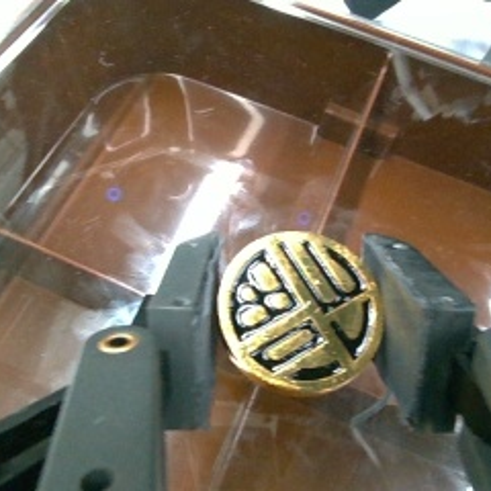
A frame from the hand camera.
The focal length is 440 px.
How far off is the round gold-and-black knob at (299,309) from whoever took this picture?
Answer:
Around 8.9 cm.
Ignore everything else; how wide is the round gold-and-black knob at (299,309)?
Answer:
It measures about 3.3 cm.
